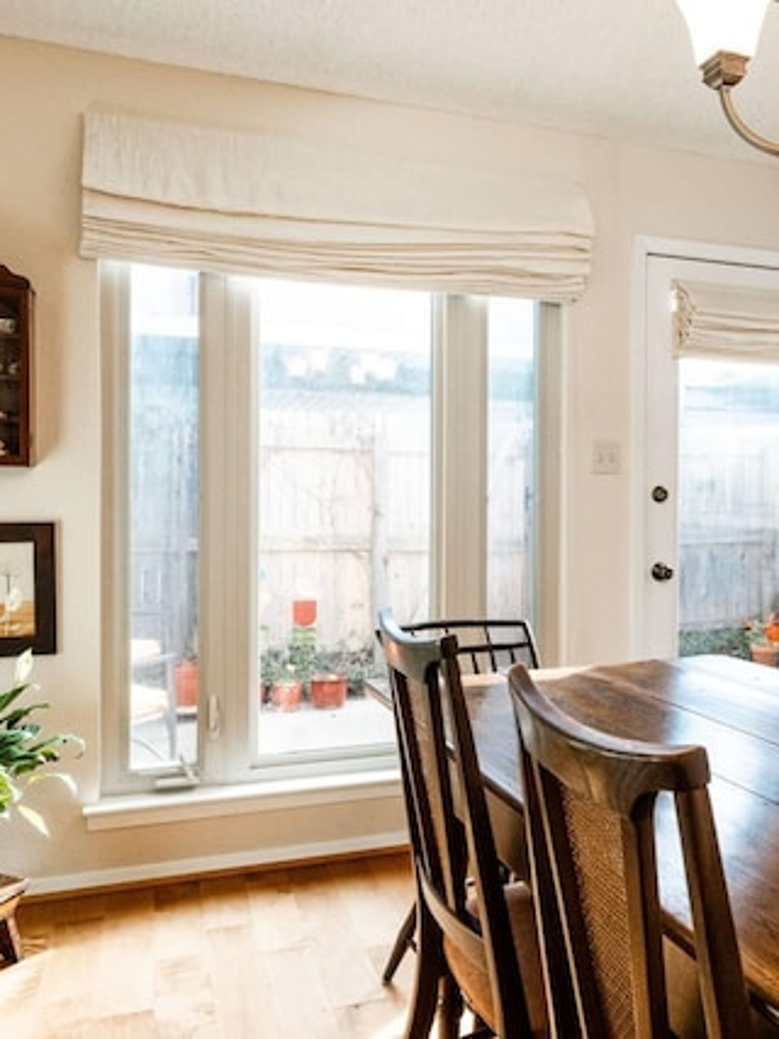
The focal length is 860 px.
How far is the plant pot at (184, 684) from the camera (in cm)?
260.5
